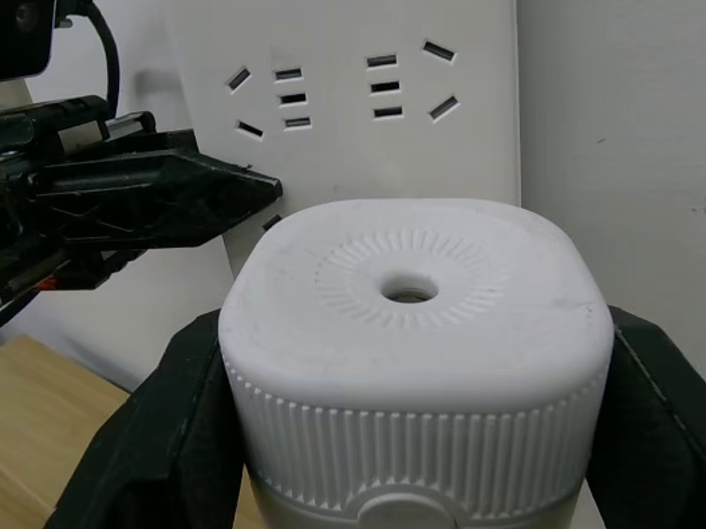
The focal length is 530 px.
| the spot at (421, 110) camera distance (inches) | 5.4 |
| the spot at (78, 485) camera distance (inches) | 2.3 |
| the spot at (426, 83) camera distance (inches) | 5.3 |
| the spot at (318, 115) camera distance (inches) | 5.7 |
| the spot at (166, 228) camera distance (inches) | 6.3 |
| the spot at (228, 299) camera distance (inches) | 3.2 |
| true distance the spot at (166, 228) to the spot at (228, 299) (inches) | 3.5 |
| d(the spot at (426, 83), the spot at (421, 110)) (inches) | 0.3 |
